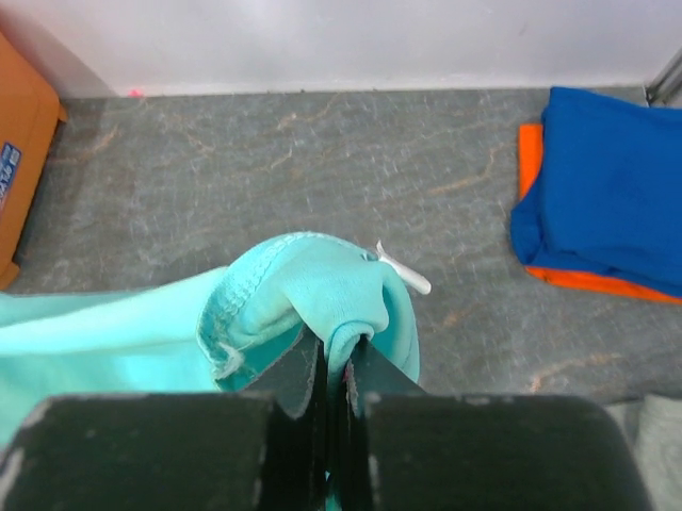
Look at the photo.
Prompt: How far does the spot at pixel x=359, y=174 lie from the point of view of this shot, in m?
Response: 0.563 metres.

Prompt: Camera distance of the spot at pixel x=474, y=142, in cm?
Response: 56.2 centimetres.

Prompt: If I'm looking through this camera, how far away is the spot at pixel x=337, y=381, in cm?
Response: 8.3 centimetres.

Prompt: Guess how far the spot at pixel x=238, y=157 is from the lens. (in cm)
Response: 59.2 centimetres.

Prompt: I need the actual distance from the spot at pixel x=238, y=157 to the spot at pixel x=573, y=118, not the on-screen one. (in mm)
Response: 435 millimetres.

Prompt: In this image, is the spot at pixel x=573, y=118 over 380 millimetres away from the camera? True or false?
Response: True.

